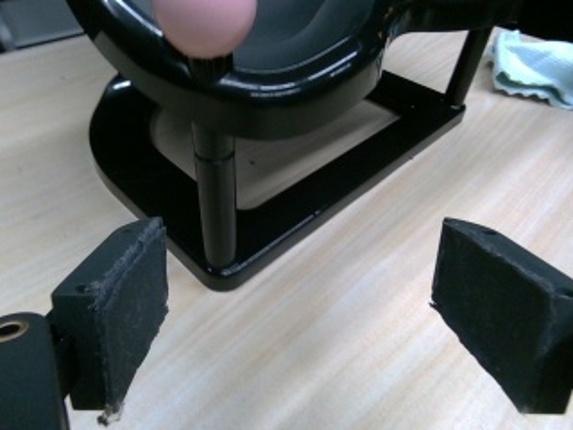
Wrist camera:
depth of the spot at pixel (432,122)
approximately 31.0 cm
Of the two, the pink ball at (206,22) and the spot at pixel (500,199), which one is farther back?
the spot at pixel (500,199)
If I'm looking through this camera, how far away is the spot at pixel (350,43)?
approximately 14.8 cm
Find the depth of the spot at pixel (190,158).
approximately 27.4 cm
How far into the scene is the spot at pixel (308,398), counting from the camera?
approximately 16.2 cm
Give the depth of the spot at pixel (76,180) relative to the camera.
approximately 24.9 cm
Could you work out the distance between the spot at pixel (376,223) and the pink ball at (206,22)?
approximately 16.4 cm
